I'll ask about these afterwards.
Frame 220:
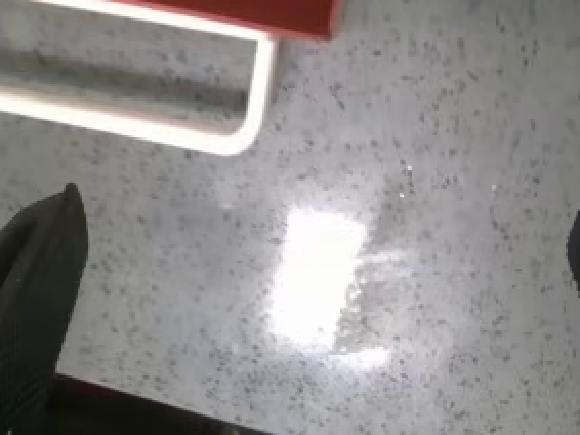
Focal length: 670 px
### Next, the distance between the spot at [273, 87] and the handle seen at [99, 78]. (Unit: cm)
about 8.3 centimetres

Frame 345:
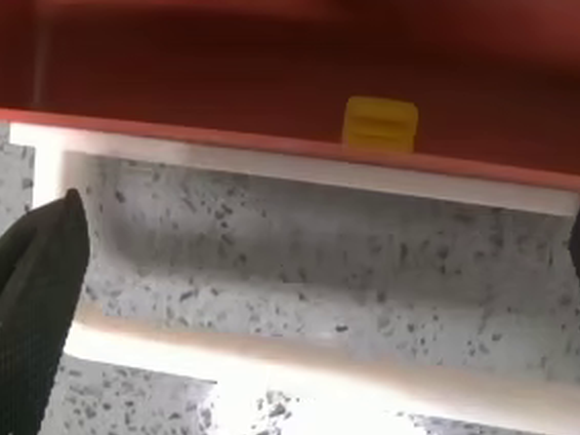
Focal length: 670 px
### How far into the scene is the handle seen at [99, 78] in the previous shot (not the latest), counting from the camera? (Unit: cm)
about 31.7 centimetres

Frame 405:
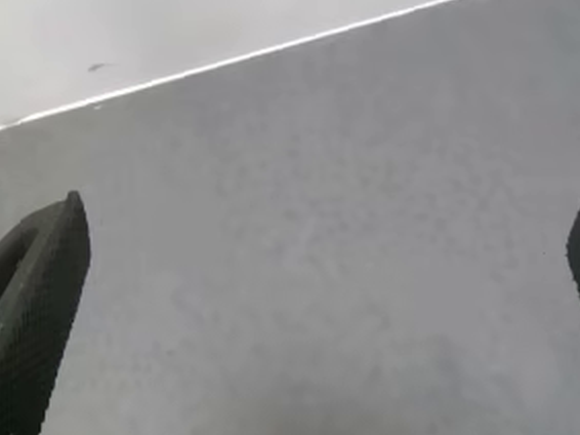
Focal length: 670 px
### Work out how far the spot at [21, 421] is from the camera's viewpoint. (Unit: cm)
about 8.9 centimetres

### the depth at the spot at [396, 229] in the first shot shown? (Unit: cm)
about 31.7 centimetres

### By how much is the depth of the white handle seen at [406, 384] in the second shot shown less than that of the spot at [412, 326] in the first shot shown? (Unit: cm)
17.2 centimetres

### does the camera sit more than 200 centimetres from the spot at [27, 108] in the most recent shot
no

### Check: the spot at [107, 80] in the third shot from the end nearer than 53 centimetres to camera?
yes

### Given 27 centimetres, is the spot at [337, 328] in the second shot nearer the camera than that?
yes

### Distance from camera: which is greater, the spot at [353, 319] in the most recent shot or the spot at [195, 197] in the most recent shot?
the spot at [195, 197] in the most recent shot

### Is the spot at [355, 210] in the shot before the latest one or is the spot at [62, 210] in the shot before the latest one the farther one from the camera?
the spot at [355, 210] in the shot before the latest one

